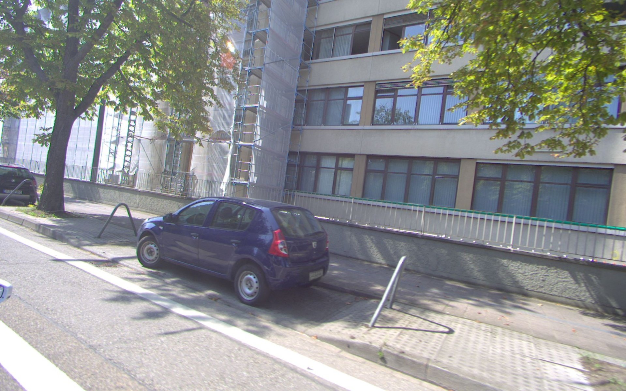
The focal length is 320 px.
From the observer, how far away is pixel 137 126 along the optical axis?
891 inches

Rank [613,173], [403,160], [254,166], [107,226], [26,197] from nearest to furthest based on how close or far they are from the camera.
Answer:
1. [107,226]
2. [26,197]
3. [613,173]
4. [403,160]
5. [254,166]

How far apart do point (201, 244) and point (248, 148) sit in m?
14.0

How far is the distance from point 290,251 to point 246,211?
3.42ft

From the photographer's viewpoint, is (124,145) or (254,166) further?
(124,145)

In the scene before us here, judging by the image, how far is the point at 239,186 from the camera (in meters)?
19.1

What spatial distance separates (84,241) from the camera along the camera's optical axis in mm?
7444

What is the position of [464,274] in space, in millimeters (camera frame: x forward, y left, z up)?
(7664, -3563, -1617)

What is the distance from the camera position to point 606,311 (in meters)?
6.36

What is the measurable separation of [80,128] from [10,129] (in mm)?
18663

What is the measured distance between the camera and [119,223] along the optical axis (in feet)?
33.8

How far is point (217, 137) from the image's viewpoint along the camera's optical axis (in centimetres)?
2047

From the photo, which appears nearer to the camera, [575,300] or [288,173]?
[575,300]

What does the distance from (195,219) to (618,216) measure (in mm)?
16331

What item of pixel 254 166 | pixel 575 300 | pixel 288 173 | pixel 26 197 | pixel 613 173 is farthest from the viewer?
pixel 288 173

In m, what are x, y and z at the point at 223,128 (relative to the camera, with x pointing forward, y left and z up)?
(20.20, 5.72, 4.57)

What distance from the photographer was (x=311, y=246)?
5.11m

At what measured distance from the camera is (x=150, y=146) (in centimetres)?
2156

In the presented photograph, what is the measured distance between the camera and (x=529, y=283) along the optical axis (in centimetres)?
701

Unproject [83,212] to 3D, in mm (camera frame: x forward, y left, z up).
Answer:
(11446, 8212, -297)

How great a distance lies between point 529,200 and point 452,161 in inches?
152

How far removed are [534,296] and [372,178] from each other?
12.6 m

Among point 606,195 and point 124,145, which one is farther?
point 124,145
